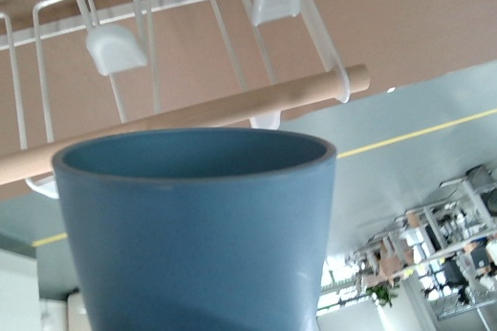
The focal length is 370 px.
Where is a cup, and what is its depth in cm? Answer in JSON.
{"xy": [196, 277], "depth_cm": 9.2}
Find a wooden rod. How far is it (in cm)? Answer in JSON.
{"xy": [147, 121], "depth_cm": 18.1}
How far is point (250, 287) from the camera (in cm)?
9.7
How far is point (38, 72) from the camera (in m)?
0.343
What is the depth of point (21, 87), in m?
0.351
